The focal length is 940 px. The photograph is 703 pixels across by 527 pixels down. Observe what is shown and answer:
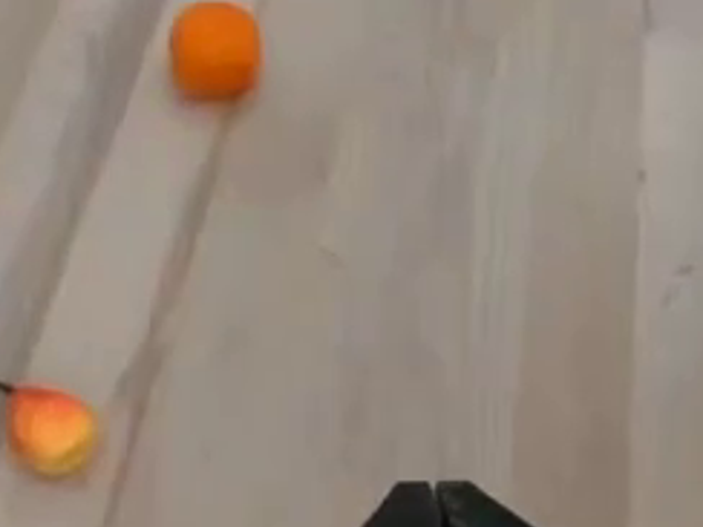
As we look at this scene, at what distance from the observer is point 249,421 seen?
0.349m

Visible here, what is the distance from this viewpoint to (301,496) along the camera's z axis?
33.6cm

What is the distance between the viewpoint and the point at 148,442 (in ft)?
1.115

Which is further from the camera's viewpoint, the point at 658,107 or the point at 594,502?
the point at 658,107

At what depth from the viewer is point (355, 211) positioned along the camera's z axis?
0.407 metres

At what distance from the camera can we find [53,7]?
446mm

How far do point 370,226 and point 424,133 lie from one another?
0.192 ft

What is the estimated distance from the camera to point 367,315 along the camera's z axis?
15.00 inches

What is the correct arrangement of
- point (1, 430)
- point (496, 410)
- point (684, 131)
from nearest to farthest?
1. point (1, 430)
2. point (496, 410)
3. point (684, 131)

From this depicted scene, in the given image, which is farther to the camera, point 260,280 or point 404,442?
point 260,280

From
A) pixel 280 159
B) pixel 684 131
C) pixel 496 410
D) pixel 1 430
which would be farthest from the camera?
pixel 684 131

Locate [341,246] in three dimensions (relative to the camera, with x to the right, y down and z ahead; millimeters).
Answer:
(-4, -6, 397)

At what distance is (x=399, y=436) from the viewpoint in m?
0.354

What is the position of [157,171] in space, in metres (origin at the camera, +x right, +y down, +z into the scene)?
(-0.084, -0.039, 0.404)

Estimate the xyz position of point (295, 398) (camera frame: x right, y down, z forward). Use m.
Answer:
(-0.022, 0.053, 0.357)

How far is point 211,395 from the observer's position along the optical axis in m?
0.353

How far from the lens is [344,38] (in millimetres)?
460

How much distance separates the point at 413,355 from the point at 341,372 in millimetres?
31

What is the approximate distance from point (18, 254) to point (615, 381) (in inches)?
9.73

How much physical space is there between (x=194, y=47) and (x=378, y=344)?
15.3 cm

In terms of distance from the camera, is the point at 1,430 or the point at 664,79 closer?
the point at 1,430

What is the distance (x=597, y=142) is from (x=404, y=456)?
18.8cm

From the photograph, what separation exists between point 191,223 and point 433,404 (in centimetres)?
12.6
